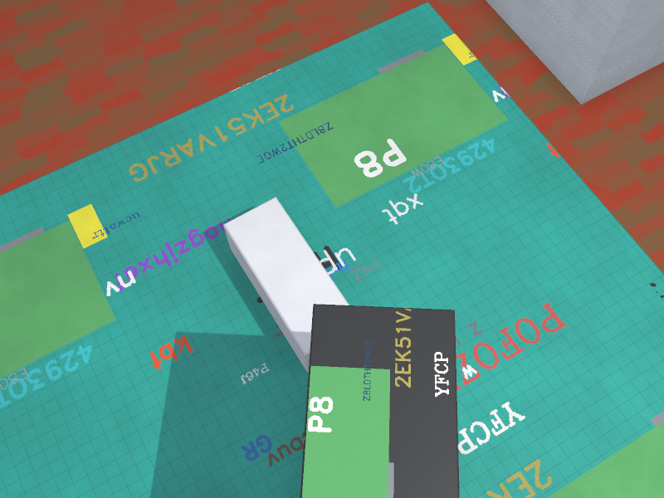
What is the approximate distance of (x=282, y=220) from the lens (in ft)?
1.565

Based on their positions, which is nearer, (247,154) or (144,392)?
(144,392)

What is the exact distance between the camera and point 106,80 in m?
1.463

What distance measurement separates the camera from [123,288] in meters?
0.498

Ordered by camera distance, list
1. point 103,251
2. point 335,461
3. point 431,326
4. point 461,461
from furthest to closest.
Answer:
point 103,251
point 461,461
point 431,326
point 335,461

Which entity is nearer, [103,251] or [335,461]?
[335,461]

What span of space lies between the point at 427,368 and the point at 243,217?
0.708 feet

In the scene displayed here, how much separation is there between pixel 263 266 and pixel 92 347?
128mm

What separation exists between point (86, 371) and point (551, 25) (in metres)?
1.192

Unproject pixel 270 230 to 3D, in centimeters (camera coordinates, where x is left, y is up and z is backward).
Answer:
(4.0, 1.2, -47.4)

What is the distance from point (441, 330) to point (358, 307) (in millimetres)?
36

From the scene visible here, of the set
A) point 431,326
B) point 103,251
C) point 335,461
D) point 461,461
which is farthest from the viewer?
point 103,251

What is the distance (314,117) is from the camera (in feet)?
1.841

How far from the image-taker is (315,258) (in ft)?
1.522

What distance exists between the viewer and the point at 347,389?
0.295 metres

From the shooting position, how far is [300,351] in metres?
0.449

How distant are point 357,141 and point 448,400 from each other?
296 millimetres

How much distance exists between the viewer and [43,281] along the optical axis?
1.645 ft

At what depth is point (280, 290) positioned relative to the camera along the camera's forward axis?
45.4cm

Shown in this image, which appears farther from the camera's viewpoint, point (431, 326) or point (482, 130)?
point (482, 130)

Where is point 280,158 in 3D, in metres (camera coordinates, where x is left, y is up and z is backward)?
(0.038, 0.068, -0.544)

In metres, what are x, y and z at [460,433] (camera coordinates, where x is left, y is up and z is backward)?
(-0.080, -0.115, -0.451)
